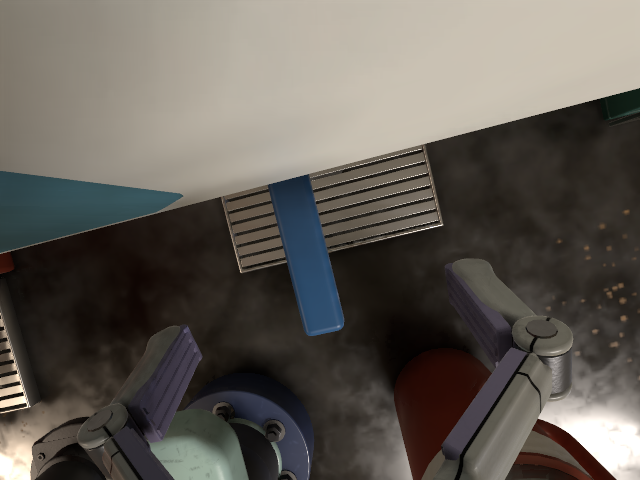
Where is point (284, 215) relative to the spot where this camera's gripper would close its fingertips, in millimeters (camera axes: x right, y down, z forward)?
(-12, -35, 5)

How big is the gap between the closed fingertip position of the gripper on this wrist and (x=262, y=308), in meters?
0.32

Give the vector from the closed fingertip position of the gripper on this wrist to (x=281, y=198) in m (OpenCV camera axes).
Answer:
(-0.013, -0.041, 0.005)

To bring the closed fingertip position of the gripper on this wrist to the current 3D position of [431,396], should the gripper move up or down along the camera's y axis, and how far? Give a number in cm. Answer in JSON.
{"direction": "down", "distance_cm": 12.0}

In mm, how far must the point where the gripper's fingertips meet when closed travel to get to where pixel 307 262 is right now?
18

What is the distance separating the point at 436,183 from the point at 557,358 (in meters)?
0.35

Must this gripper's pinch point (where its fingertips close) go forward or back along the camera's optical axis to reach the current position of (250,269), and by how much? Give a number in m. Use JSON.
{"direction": "forward", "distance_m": 0.288}

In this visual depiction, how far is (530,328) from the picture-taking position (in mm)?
82

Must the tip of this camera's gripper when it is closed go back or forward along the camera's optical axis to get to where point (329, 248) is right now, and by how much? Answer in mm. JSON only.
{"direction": "forward", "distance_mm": 289}

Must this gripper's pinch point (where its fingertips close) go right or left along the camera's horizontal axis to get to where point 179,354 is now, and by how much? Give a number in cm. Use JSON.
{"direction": "left", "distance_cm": 4.6}

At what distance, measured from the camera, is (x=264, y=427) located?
396 mm

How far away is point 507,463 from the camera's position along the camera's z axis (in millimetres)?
66

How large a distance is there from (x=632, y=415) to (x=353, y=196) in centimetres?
41.1

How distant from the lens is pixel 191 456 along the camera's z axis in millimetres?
257

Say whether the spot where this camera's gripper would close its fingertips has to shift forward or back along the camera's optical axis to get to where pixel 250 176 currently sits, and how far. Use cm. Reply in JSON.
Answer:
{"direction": "back", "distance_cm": 5.3}

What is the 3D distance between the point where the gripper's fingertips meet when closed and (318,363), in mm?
333

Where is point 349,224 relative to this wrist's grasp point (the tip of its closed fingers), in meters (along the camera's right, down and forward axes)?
(0.035, -0.043, 0.277)

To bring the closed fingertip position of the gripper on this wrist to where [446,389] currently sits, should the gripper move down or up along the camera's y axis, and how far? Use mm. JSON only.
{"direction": "down", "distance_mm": 113}

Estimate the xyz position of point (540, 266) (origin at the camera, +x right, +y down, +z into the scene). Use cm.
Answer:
(25.3, 3.0, 40.7)

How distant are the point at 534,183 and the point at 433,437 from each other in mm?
293
